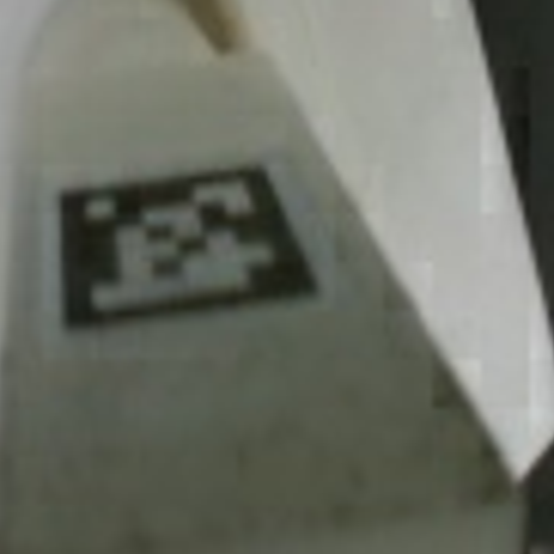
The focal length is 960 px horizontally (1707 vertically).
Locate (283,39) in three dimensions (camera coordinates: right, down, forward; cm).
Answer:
(0.1, -1.7, 12.0)

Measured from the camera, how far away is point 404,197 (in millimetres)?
130

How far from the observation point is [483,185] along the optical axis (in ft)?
0.44

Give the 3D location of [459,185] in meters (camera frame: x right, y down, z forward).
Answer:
(0.024, -0.007, 0.132)

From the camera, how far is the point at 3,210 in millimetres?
138

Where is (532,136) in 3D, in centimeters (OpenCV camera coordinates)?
(4.2, -1.3, 16.6)

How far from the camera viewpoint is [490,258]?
136 millimetres

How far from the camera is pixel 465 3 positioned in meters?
0.13

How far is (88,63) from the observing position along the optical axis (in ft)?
0.40

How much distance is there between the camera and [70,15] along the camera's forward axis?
0.13m

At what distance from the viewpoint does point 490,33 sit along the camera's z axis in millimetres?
160

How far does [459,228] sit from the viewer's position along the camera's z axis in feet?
0.44
